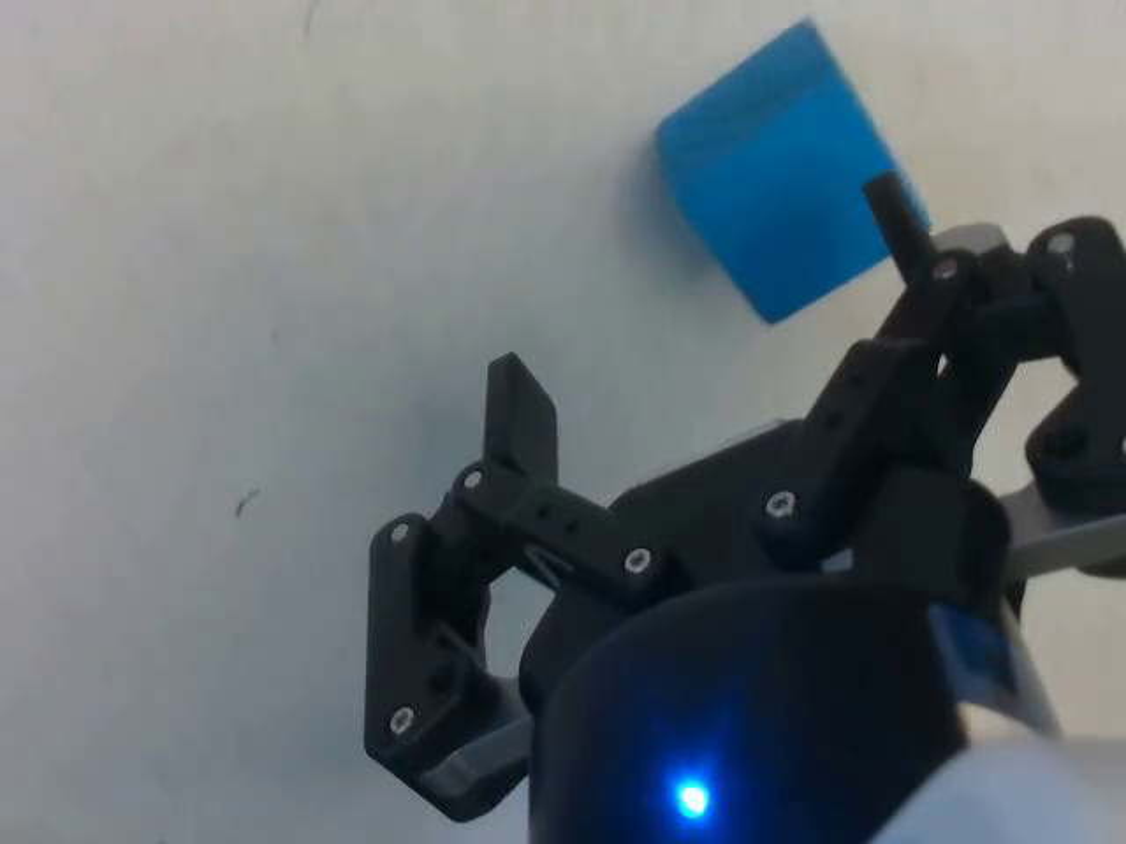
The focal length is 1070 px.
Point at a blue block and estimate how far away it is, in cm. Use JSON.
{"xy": [771, 153], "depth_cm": 26.3}
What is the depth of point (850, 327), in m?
0.345
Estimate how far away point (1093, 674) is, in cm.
43.6
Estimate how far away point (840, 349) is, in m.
0.350
